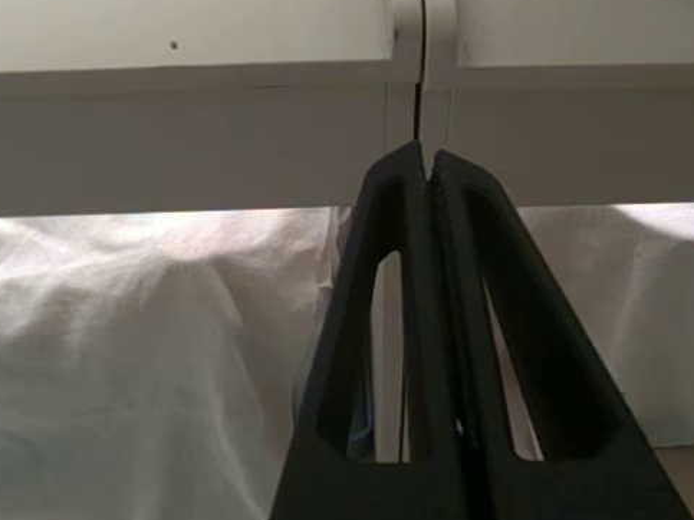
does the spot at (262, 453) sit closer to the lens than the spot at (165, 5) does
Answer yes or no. No
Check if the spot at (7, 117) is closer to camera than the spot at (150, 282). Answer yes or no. Yes
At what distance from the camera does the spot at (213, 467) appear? Approximately 31.0 inches
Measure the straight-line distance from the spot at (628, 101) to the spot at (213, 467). Approximately 18.8 inches
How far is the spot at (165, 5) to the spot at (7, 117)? Approximately 3.9 inches
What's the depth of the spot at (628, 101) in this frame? Approximately 18.4 inches
